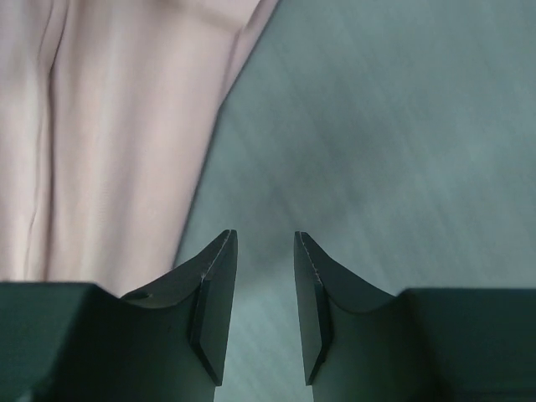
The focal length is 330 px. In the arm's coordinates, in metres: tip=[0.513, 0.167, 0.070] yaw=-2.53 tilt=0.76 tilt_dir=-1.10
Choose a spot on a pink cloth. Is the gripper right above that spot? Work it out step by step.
Pink cloth: pixel (114, 87)
Spot straight below the gripper: (253, 220)
Error right in the picture ~ -0.078 m
Error up in the picture ~ 0.075 m
Picture right, in the arm's axes = (cos(yaw), sin(yaw)) = (cos(-2.53), sin(-2.53)) = (-0.819, -0.574)
Picture up, in the arm's axes = (-sin(yaw), cos(yaw)) = (0.574, -0.819)
Move = error right * picture right + error up * picture up = -0.078 * (-0.819, -0.574) + 0.075 * (0.574, -0.819) = (0.107, -0.017) m
New position = tip + move = (0.513, 0.167) + (0.107, -0.017) = (0.620, 0.150) m
Length of the move = sqrt(0.107**2 + (-0.017)**2) = 0.108 m
Lined up (within 0.02 m)? 0.108 >= 0.02, so no
